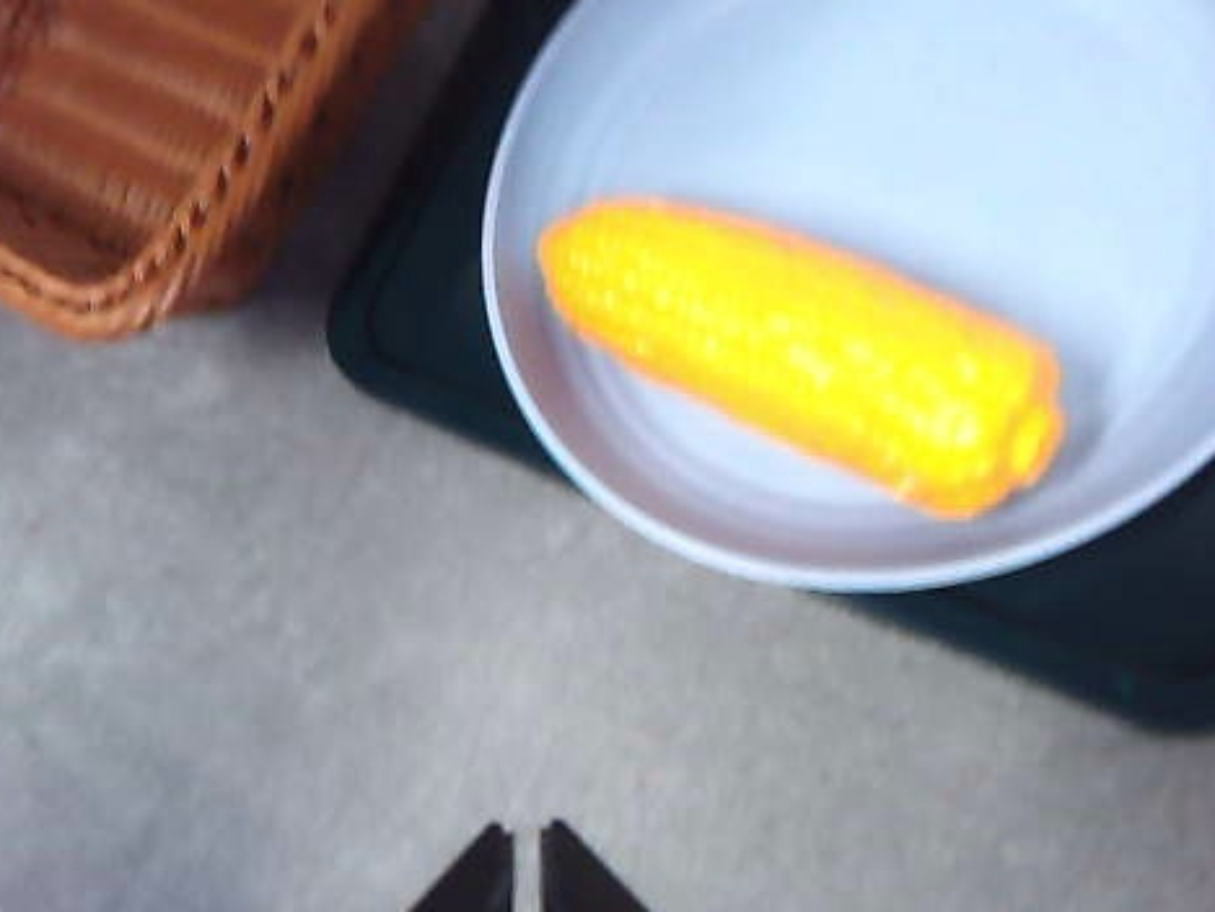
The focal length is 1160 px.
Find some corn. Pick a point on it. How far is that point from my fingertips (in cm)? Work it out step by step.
Where the fingertips would meet: at (530, 857), depth ≈ 12.3 cm
Corn: at (799, 353), depth ≈ 25.9 cm
Forward = object depth − fingertip depth = 25.9 − 12.3 = 13.6 cm
Right of the fingertips ≈ 6.1 cm
Down from the fingertips ≈ -7.9 cm
Total distance = √(forward² + right² + down²) = √(13.6² + 6.1² + (-7.9)²) = 16.9 cm
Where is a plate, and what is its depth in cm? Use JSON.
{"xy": [915, 89], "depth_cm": 30.8}
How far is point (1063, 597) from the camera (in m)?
0.271
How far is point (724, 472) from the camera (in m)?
0.301
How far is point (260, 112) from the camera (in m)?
0.305
